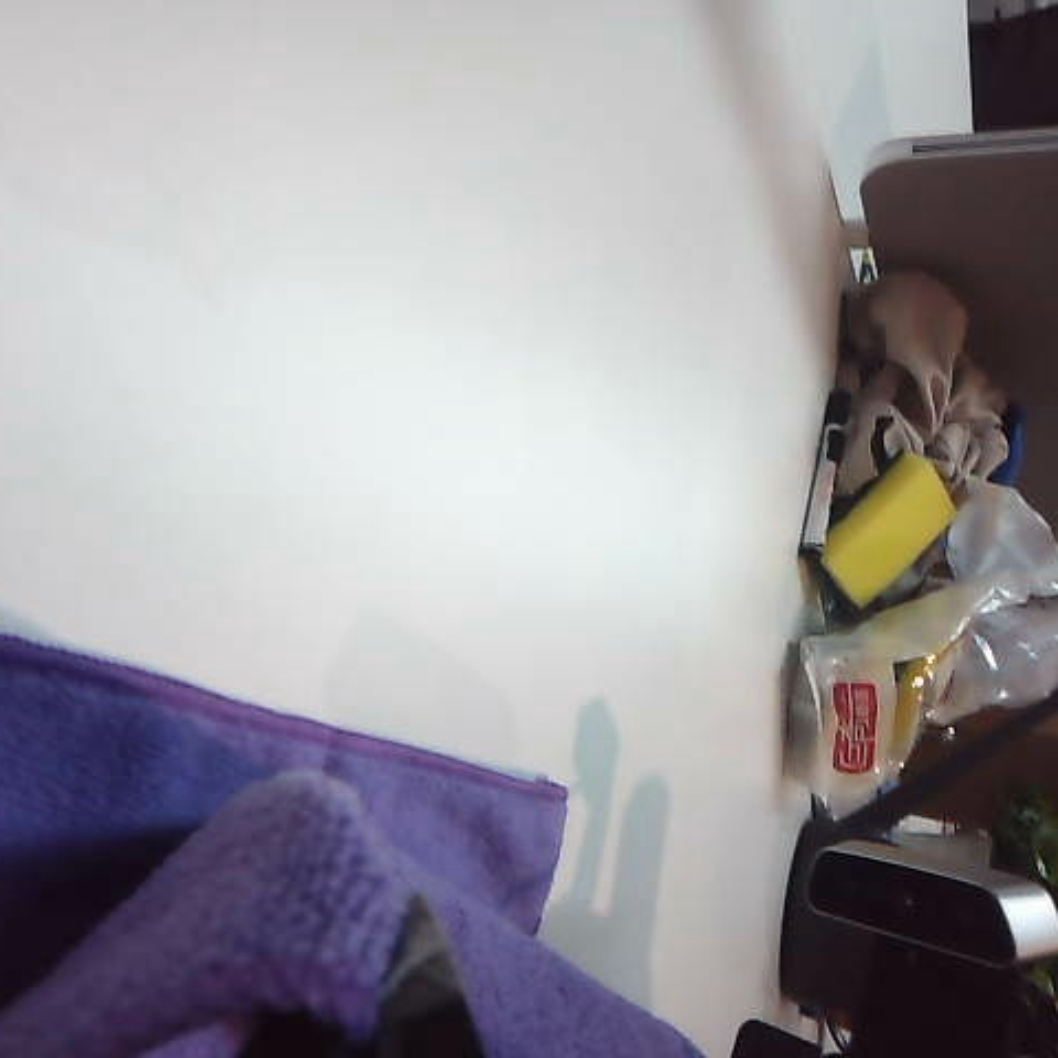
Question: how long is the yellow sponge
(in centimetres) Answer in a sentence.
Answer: A ruler laid along the yellow sponge would read about 10.9 cm.

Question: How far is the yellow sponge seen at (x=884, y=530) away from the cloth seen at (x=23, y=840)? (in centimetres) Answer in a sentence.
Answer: distance from the yellow sponge to the cloth is roughly 68.9 cm

